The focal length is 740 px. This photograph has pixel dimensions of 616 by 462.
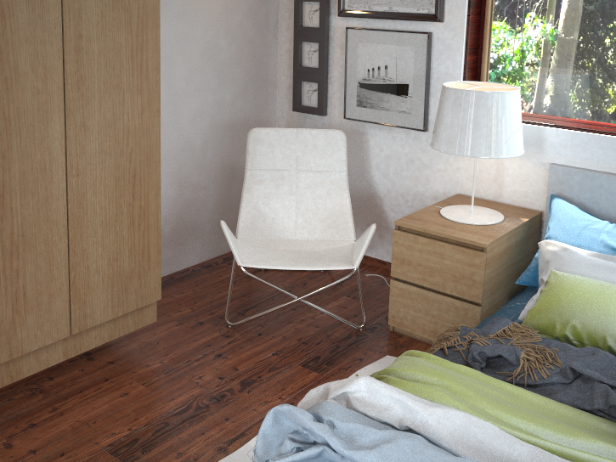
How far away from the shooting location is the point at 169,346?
3.22 metres

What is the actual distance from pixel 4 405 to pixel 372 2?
8.24ft

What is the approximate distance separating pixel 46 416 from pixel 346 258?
139cm

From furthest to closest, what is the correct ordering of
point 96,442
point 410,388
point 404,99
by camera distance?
point 404,99 → point 96,442 → point 410,388

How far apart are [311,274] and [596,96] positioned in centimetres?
168

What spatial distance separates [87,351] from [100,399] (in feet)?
1.26

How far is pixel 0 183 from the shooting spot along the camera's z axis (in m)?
2.39

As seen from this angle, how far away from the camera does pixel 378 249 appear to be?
4.15 m

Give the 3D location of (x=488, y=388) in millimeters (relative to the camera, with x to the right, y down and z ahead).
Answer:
(516, 444, 2253)

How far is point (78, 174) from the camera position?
8.63 ft

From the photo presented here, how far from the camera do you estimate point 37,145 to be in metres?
2.47

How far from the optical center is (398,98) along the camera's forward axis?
380 centimetres

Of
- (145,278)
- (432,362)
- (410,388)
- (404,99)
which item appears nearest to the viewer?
(410,388)

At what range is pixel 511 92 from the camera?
309 centimetres

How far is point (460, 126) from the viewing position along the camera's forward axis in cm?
312

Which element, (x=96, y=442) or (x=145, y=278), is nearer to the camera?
(x=96, y=442)

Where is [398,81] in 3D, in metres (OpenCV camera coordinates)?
(0.46, -0.76, 3.77)

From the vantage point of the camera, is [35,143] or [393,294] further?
[393,294]

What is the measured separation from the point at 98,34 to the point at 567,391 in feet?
6.24

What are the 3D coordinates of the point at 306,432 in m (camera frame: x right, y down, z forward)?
(-0.01, 0.52, 2.04)

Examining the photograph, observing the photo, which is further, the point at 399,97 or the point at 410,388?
the point at 399,97

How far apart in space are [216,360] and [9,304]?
0.91 metres

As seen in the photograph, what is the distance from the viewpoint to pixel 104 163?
8.89ft
